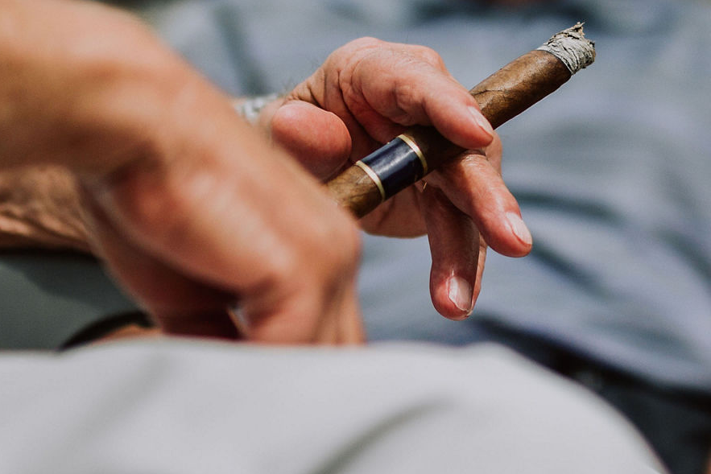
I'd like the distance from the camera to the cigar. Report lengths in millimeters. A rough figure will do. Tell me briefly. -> Approximately 407mm.
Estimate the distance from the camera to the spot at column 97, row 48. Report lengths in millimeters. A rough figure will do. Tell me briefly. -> Roughly 350mm from the viewpoint.
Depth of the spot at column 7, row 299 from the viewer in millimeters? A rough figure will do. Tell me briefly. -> The camera is 481mm from the spot at column 7, row 299.
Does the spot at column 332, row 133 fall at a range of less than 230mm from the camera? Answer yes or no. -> no
